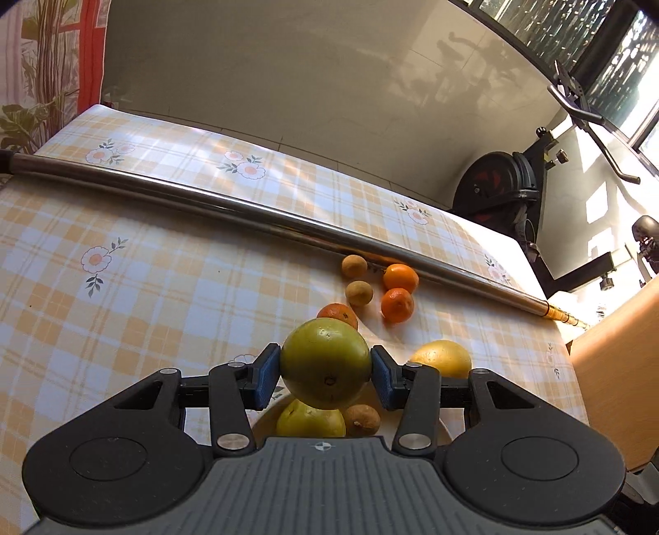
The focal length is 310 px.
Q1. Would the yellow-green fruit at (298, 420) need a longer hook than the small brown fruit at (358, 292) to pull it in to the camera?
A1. No.

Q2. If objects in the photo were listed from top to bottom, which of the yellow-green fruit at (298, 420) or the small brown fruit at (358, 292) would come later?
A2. The yellow-green fruit.

